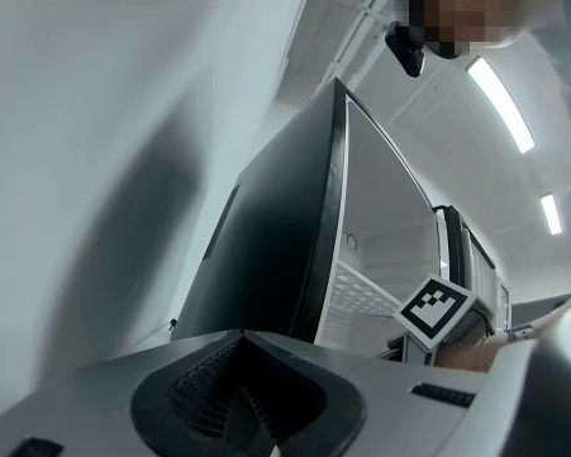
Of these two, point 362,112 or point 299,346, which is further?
point 362,112

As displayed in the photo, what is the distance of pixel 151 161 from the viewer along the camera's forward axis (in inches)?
6.66

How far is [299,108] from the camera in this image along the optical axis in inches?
67.56

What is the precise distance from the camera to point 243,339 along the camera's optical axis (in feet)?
0.306

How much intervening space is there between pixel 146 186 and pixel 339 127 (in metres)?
0.230

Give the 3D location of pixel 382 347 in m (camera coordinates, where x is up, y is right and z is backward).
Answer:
(-0.259, 0.231, -0.383)

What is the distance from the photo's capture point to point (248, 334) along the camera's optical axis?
3.76 inches

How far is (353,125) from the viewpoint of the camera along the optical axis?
298 mm

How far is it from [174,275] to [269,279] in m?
0.401

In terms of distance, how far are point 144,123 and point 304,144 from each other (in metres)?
0.176

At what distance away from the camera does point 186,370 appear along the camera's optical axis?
0.056 m

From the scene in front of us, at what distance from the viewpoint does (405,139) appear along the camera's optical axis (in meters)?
2.313

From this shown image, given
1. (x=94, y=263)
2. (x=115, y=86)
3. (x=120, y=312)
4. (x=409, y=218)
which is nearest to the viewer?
(x=115, y=86)

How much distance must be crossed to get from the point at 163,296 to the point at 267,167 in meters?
0.394

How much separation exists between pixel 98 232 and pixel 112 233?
0.87 inches

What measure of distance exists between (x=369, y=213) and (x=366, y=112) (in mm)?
259

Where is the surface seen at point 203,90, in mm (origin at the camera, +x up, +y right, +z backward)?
(197, -105, -220)

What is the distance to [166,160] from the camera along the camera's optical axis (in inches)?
7.98

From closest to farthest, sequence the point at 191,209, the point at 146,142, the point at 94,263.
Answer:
1. the point at 94,263
2. the point at 146,142
3. the point at 191,209

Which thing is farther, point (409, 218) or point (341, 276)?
point (409, 218)

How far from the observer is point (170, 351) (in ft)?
0.222

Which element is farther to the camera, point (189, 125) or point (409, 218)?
point (409, 218)

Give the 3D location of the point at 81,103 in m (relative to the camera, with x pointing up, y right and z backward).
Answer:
(0.079, -0.113, -0.061)
